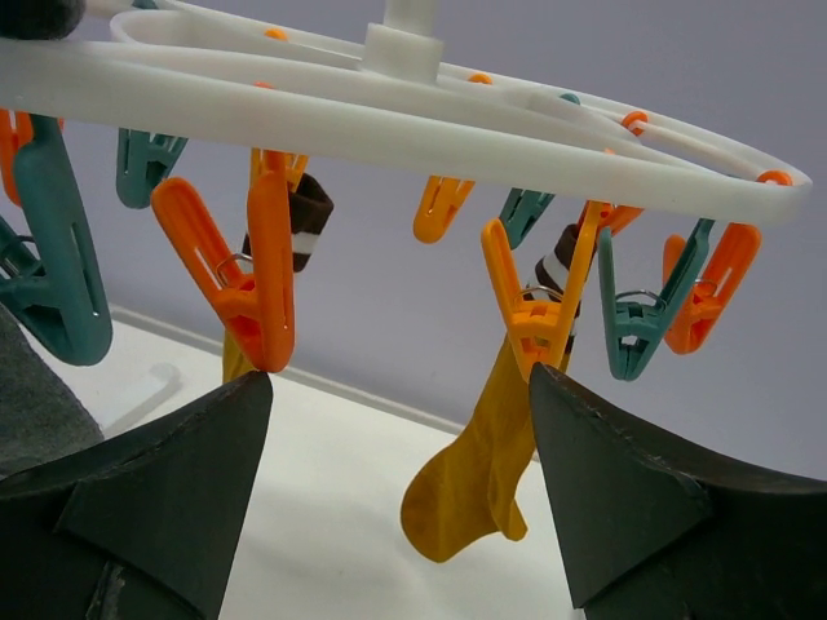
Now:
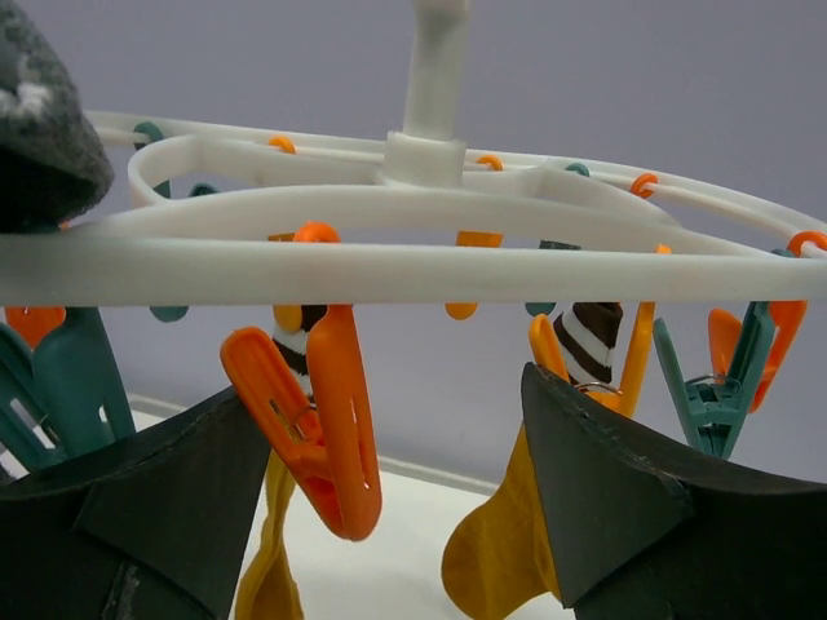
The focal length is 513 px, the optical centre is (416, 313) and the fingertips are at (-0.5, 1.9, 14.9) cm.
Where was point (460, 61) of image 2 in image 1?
out of view
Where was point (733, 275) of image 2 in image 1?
[674, 186]
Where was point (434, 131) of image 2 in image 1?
[412, 24]
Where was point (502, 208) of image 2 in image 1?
[469, 110]
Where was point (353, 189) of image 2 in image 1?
[326, 68]
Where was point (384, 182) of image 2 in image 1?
[359, 70]
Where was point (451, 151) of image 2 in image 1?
[427, 46]
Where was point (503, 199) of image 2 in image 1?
[474, 100]
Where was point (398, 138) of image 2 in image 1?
[377, 29]
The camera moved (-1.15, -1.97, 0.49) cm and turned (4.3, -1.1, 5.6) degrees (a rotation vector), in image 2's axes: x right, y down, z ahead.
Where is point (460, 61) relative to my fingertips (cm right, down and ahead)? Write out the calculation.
In image 1: out of view, so can't triangulate
Depth ≈ 14.2 cm
Right of the camera = (x - centre x) × depth / focal length = (460 - 416) × 14.2 / 513 = 1.2 cm
Down from the camera = (y - centre y) × depth / focal length = (61 - 313) × 14.2 / 513 = -7.0 cm
Offset = (right, down, depth) - fingertips = (1.2, -7.0, 14.2) - (-0.5, 1.9, 14.9) = (1.7, -8.9, -0.7) cm
Between the fingers? no
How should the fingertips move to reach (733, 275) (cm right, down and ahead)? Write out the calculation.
In image 1: (674, 186)
Lens distortion: small
Corrected for the turn = (674, 186) rotated by (-4.3, 1.1, -5.6) degrees = (670, 200)
Disparity in y = 200 - 275 = -75 px
Pixels from centre = 200 - 313 = -113 px
Depth = (focal length × move down - pixels from centre × move ahead) / disparity = (513 × (-1.97) - (-113) × 0.49) / (-75) = (-1010.61 - (-55.37)) / (-75) = -955.24 / (-75) = 12.7 cm
Right of the camera ≈ 8.0 cm
Down from the camera ≈ -0.9 cm
Offset = (right, down, depth) - fingertips = (8.0, -0.9, 12.7) - (-0.5, 1.9, 14.9) = (8.5, -2.8, -2.2) cm
Between the fingers? no
